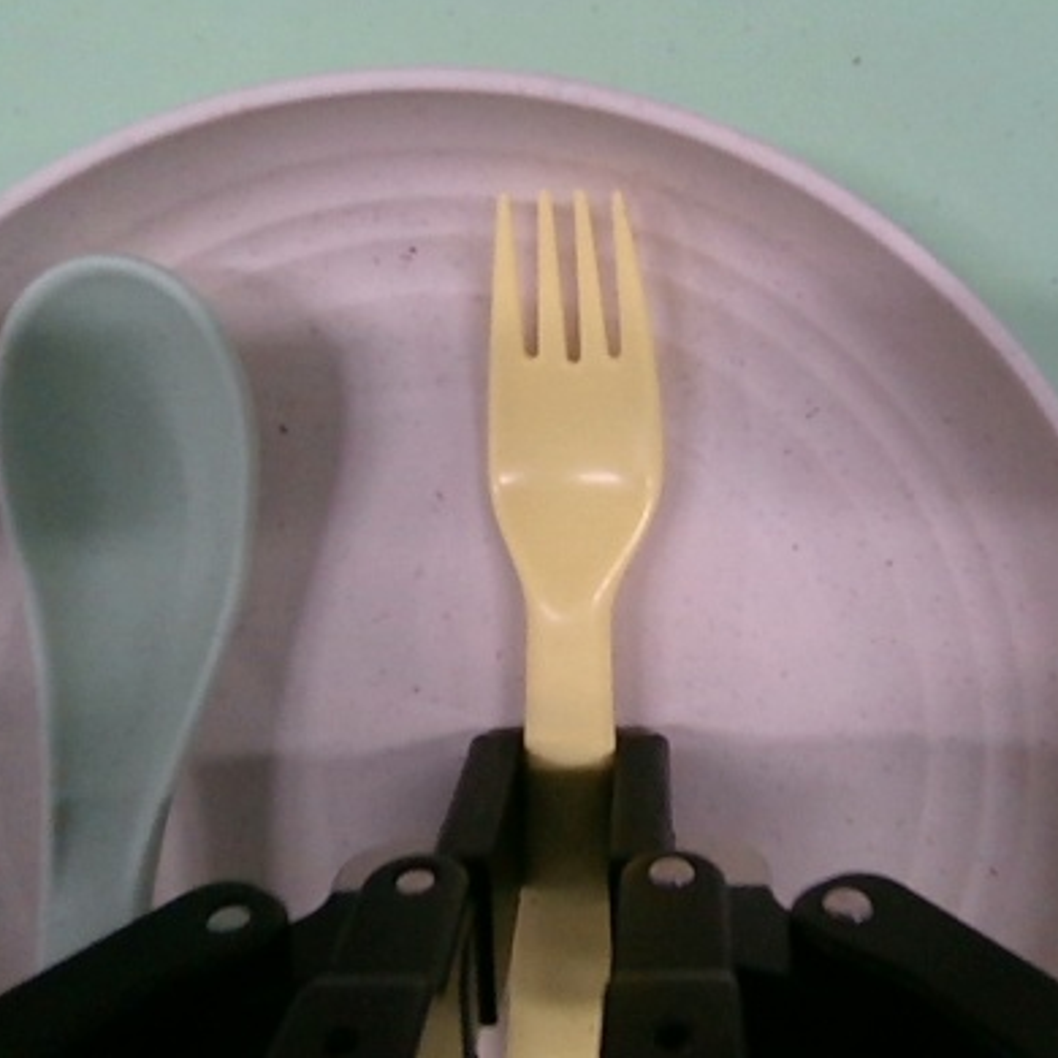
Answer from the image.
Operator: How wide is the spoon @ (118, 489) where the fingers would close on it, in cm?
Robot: Around 3.0cm
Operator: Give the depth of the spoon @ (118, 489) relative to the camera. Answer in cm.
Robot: Around 14.8cm
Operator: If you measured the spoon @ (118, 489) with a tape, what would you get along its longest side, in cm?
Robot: Around 8.0cm
